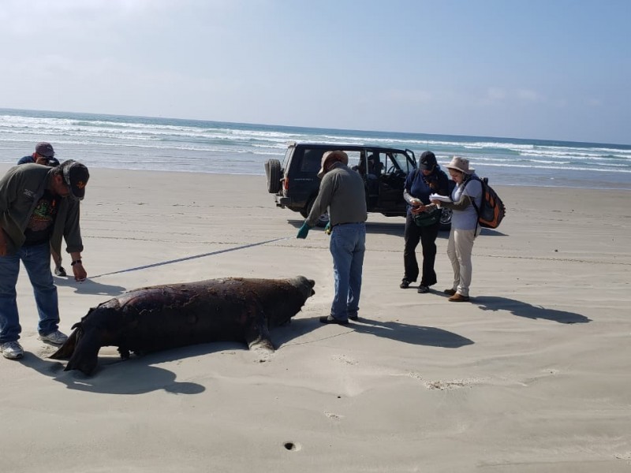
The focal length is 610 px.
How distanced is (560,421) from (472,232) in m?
3.19

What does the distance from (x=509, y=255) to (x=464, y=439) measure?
22.4 ft

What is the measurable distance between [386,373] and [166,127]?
6040 centimetres

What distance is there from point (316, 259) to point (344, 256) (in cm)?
334

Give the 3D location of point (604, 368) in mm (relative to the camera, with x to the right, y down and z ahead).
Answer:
(2249, 1028, 4766)

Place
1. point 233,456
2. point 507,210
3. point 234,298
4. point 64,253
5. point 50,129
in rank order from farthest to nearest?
point 50,129, point 507,210, point 64,253, point 234,298, point 233,456

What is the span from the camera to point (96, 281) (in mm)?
7582

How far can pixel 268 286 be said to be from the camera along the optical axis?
5949 mm

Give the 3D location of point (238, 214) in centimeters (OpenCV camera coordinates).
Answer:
(-173, -51, 1378)

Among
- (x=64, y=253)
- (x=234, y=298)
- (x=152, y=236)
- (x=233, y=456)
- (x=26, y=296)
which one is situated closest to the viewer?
(x=233, y=456)

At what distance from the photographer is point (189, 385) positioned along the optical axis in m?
4.32

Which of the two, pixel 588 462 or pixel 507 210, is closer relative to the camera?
pixel 588 462

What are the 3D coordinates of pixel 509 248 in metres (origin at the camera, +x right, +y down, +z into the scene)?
(3.41, 0.21, 10.74)

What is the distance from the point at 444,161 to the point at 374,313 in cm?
3329

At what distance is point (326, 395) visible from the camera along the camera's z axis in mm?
4168

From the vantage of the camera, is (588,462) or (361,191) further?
(361,191)

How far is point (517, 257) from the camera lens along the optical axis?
9891 mm

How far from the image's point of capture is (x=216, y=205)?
14906 mm

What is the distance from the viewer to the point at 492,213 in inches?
263

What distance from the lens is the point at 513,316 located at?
6254 millimetres

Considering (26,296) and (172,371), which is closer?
(172,371)

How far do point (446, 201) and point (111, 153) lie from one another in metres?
24.9

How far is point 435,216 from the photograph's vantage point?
23.9 feet
